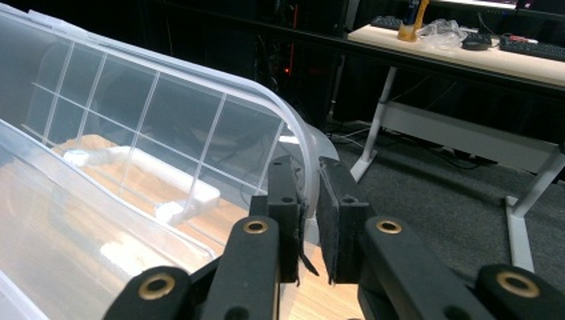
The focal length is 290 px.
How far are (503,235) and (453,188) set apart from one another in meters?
0.317

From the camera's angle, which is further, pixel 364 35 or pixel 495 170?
pixel 495 170

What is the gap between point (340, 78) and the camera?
1.771 meters

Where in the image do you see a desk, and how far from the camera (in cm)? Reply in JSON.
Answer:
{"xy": [467, 56], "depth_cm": 87.4}

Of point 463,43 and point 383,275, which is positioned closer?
point 383,275

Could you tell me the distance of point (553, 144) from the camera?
1.205m

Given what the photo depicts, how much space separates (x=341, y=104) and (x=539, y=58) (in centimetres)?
104.1

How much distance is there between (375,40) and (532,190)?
1047mm

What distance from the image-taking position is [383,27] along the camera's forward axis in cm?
109.9

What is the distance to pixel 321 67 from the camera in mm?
1648

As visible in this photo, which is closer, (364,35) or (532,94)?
(532,94)

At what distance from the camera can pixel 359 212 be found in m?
0.077

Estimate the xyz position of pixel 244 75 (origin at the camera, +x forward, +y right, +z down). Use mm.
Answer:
(1451, -187, -423)

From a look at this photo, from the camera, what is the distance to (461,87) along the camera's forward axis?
1.471 m

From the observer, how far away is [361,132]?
1859 millimetres

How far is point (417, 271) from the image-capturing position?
56 millimetres

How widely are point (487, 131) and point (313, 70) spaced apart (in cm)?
93.5

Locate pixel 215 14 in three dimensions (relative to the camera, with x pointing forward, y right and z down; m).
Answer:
(1.114, -0.258, -0.563)
